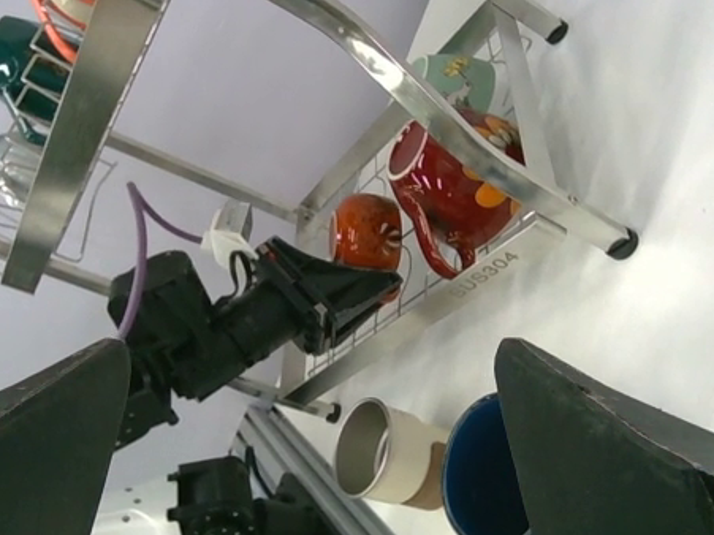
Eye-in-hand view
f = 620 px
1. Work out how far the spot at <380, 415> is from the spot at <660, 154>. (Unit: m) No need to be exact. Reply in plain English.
They're about 0.29 metres apart.
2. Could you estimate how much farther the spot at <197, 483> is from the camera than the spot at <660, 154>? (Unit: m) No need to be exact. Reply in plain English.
My estimate is 0.13 metres.
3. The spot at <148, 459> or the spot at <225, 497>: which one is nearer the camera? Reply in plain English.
Going with the spot at <225, 497>.
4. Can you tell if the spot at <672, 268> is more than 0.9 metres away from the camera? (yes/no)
No.
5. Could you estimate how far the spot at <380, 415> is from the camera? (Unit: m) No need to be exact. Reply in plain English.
That's 0.51 metres.
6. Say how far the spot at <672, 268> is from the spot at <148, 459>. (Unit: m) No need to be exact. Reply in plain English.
roughly 0.74 metres
